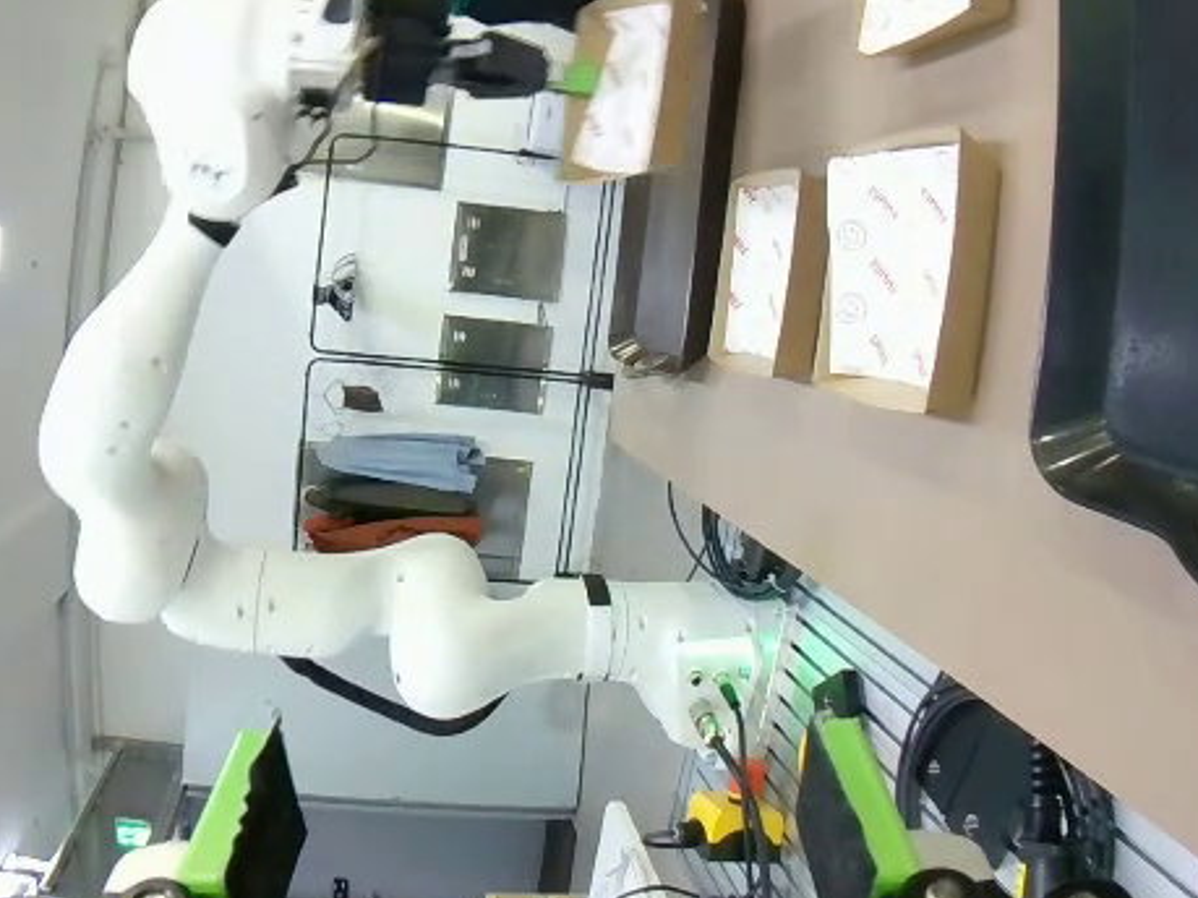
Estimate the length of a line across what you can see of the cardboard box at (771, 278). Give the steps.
Actual size: about 14.8 cm
Edge pixels: (760, 373), (785, 171)
Size in the image = sqrt((785 - 760)^2 + (373 - 171)^2) = 204 px
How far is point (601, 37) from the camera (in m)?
0.67
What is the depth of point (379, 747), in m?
4.31
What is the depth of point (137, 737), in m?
4.19
